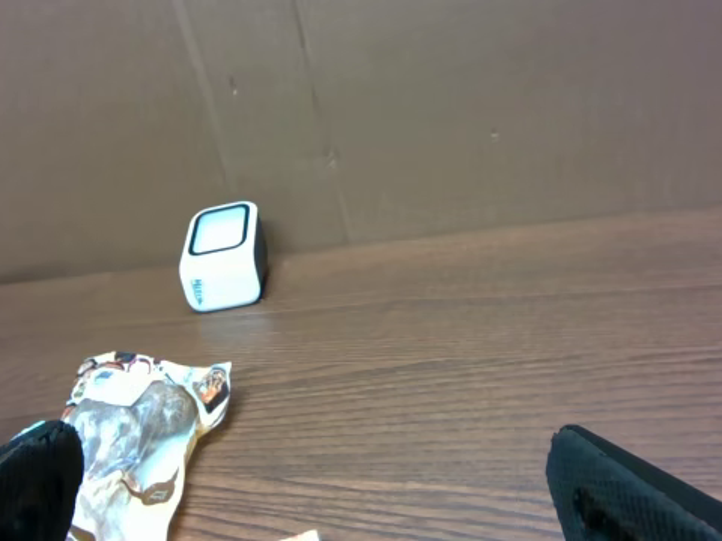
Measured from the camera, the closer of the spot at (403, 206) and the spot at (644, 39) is the spot at (644, 39).
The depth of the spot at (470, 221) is 61.1 cm.
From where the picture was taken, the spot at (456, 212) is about 60.9 cm away.
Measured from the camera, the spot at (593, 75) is 51.8 cm away.
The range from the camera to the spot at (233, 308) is 55.1 cm.
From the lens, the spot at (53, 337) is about 57.7 cm away.
